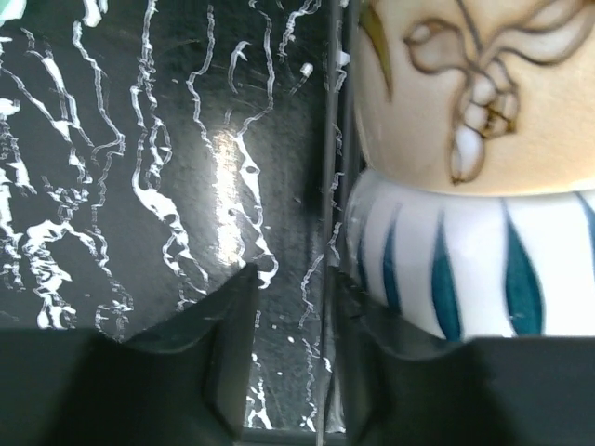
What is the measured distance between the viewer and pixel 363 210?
0.112 m

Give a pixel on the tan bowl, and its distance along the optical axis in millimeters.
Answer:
[465,93], 76 millimeters

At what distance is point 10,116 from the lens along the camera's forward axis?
214 mm

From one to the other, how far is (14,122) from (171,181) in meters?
0.099

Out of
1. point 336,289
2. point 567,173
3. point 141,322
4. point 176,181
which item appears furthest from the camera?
point 141,322

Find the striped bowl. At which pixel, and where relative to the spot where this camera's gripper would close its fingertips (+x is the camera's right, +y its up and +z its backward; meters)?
(465, 269), offset (0.041, 0.009, 0.065)

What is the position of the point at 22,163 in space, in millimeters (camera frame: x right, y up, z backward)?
(-172, 39, -223)

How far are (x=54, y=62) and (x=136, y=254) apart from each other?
0.121 meters

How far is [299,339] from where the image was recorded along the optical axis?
25.4 cm

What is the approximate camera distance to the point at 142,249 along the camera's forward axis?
0.778ft

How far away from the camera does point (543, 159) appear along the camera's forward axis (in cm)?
7.1

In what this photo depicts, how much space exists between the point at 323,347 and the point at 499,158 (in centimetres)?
20.7

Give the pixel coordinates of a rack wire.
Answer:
[327, 186]

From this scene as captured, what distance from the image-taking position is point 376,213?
10.7cm

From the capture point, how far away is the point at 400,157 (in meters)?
0.096

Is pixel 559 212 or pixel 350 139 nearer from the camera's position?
pixel 559 212

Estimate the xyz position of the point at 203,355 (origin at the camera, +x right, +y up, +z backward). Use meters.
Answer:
(-0.017, -0.023, -0.064)

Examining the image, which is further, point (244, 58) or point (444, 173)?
point (244, 58)

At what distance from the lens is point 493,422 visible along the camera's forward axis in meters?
0.035
